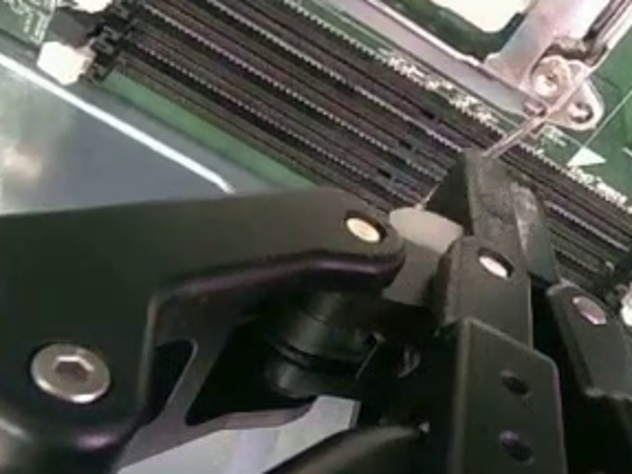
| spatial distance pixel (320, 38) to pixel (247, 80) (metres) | 0.022 |
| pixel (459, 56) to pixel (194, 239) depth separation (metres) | 0.098 |
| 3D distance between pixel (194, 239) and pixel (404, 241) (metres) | 0.039 |
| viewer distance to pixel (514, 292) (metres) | 0.120 |
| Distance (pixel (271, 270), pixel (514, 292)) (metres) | 0.038 |
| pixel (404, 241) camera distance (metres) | 0.127 |
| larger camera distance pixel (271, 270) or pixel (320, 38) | pixel (320, 38) |
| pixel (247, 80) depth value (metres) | 0.213 |
